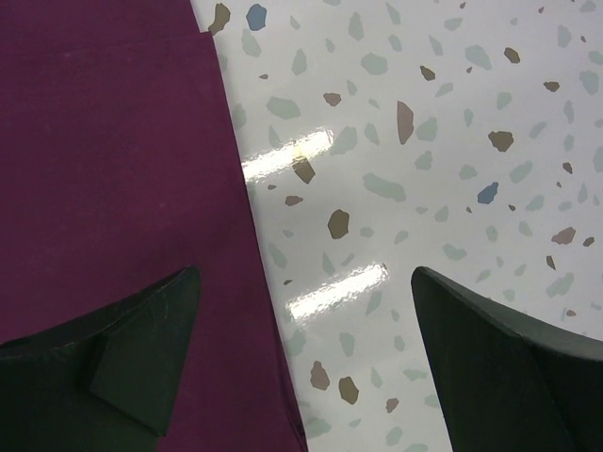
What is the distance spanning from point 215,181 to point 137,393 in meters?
0.14

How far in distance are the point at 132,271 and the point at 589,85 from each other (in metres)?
0.34

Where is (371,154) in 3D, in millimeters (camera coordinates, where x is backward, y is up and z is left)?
(-240, 50, -41)

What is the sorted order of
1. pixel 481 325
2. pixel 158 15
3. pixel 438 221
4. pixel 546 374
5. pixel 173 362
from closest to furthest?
pixel 546 374
pixel 481 325
pixel 173 362
pixel 158 15
pixel 438 221

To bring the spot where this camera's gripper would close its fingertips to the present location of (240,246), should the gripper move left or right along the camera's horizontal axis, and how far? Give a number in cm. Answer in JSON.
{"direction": "left", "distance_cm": 4.0}

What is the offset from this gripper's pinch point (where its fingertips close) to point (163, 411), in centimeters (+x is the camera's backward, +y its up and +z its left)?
(3.7, -3.7, 4.3)

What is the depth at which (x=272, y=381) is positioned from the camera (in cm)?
23.4

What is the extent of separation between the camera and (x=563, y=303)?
27.7 centimetres

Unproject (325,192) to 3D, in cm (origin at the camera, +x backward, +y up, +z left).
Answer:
(-23.6, 2.5, -1.0)

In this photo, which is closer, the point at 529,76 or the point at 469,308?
the point at 469,308

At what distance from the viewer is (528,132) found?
26.1cm

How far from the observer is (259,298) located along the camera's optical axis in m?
0.23

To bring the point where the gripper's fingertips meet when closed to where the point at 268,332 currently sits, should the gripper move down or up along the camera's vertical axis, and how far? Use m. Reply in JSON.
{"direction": "down", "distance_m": 0.045}

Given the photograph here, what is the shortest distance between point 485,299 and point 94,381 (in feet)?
0.33

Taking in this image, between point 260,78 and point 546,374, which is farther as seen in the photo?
point 260,78

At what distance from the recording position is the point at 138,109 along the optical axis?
21.0 centimetres

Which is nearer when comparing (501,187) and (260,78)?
(260,78)

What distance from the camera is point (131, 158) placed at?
0.21m

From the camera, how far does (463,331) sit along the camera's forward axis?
10.2 cm

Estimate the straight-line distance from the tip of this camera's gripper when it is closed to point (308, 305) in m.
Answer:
0.10

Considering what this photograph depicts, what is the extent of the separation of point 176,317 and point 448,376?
8.8 cm

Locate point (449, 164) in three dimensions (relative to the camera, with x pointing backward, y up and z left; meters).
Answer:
(-0.251, 0.046, -0.096)

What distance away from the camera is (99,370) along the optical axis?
7.8 centimetres

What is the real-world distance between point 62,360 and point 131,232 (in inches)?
6.28

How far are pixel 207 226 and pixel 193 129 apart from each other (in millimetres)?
57

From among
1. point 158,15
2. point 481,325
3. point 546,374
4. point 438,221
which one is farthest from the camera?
point 438,221

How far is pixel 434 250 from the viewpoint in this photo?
0.832 feet
